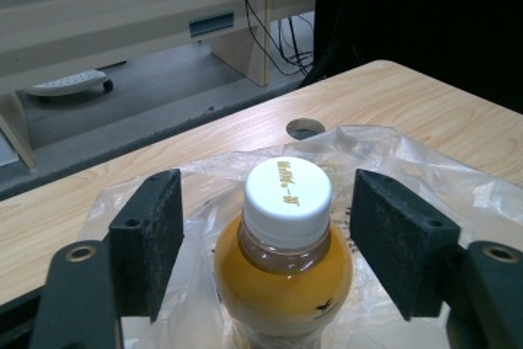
> Choose down or up: on screen, which way is the bottle from the white cap located at [288, 189]?
1) up
2) down
2
> Does the white cap located at [288, 189] measure wider than 2 inches?
1) Yes
2) No
2
